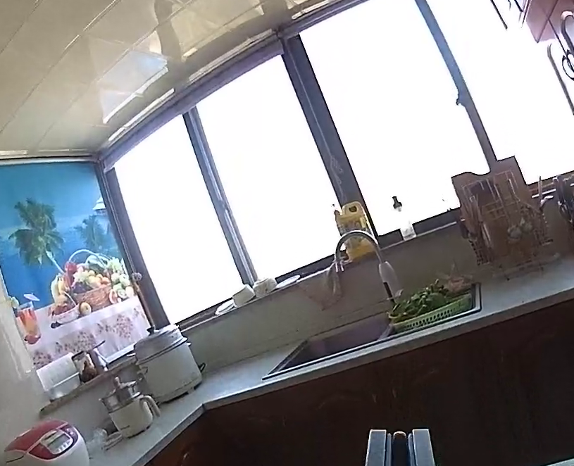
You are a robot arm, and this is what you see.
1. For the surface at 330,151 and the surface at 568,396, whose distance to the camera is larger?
The surface at 330,151
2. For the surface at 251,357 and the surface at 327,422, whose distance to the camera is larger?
The surface at 251,357
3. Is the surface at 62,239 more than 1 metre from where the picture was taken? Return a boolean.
True
